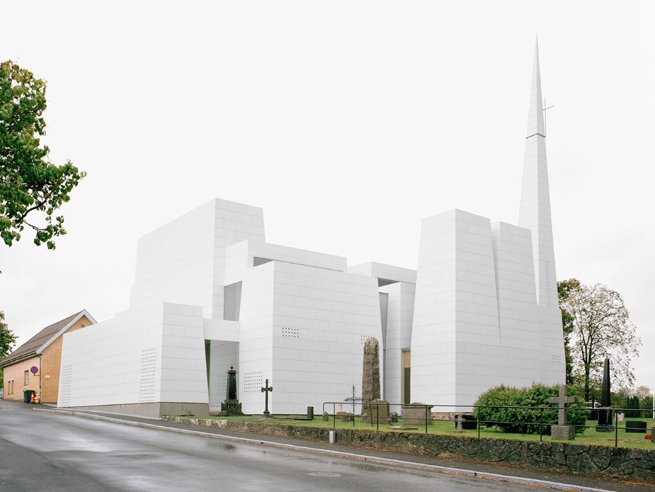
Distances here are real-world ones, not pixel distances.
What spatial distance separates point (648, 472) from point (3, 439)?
17.9 m

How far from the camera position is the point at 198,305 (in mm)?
49589

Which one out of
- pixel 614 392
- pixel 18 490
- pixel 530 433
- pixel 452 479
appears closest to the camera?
pixel 18 490

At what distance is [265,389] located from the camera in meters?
38.4

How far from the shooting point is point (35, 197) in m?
21.4

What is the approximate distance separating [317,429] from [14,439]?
33.6ft

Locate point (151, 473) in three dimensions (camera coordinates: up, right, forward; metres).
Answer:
(-4.70, -3.63, 14.03)

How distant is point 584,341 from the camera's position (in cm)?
6507

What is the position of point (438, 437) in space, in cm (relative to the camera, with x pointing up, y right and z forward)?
(-595, 345, 2111)

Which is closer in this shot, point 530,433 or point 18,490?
point 18,490

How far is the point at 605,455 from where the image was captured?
668 inches

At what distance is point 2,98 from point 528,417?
19782 mm

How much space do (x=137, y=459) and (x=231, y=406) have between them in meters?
26.3

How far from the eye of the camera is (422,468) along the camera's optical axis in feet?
59.8

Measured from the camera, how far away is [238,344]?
46.1m

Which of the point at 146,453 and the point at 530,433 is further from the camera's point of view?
the point at 530,433

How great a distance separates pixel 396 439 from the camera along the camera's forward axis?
22.4 m

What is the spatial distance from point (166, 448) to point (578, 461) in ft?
37.4

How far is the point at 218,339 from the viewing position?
44.8 m

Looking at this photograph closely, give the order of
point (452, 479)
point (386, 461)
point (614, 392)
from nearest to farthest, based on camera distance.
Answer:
point (452, 479) → point (386, 461) → point (614, 392)

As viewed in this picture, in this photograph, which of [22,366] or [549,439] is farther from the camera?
[22,366]

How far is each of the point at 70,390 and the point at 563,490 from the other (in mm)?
47114

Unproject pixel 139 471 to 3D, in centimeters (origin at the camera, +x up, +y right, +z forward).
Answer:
(-476, -397, 1437)
